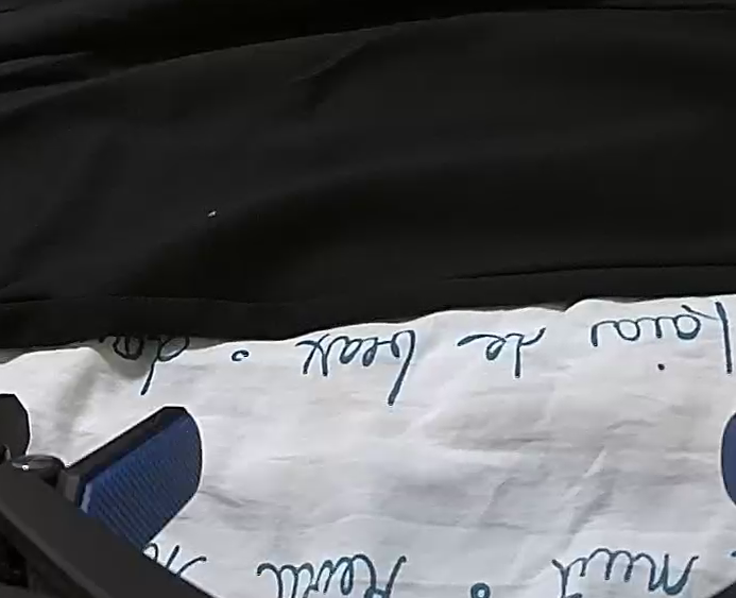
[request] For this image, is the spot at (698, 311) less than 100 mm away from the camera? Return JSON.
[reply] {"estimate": false}
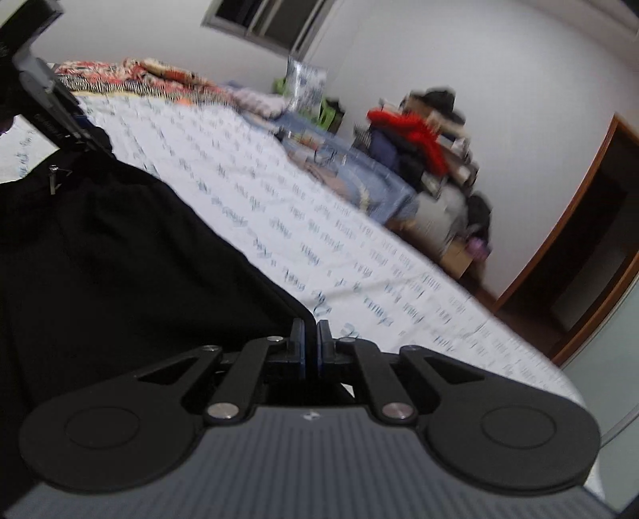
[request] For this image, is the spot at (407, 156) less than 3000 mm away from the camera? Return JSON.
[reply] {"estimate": true}
